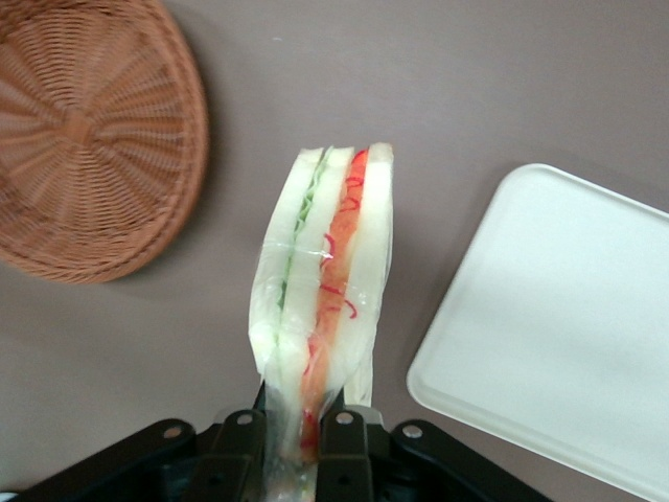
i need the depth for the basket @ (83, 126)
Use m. 0.40 m.
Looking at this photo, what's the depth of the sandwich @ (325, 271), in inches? 6 in.
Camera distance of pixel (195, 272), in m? 0.43 m.
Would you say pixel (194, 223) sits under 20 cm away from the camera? No.
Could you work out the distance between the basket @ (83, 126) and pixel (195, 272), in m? 0.18 m.
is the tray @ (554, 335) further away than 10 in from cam Yes.
